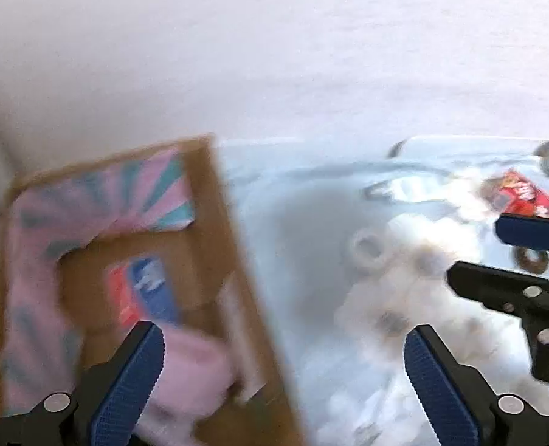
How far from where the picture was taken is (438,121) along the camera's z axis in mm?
337

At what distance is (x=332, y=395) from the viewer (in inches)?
9.56

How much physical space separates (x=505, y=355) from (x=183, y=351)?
259mm

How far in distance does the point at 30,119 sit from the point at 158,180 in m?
0.12

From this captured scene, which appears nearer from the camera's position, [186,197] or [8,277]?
[8,277]

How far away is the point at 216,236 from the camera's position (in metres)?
0.25

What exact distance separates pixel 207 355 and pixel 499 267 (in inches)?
10.69

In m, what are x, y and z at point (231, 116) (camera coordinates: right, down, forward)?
(-0.035, -0.087, 0.294)

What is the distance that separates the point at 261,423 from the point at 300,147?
23.2 cm

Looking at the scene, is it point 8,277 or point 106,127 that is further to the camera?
point 106,127

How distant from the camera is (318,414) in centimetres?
23.5

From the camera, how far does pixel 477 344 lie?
0.872ft

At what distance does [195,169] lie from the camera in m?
0.26

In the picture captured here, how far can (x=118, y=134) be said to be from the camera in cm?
28.1

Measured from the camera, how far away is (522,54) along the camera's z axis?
266 millimetres

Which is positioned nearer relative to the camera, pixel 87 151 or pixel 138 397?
pixel 138 397

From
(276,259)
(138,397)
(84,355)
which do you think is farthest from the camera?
(276,259)

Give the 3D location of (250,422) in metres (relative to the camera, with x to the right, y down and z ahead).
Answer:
(-0.017, 0.131, 0.222)

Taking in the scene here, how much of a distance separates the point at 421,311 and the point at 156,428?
21.9cm

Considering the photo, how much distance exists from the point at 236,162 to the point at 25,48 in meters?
0.21

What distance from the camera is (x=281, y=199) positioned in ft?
1.11

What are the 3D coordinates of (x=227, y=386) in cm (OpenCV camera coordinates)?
(-3.2, 10.9, 23.2)

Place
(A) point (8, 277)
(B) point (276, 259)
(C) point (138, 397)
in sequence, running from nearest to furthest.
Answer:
1. (C) point (138, 397)
2. (A) point (8, 277)
3. (B) point (276, 259)
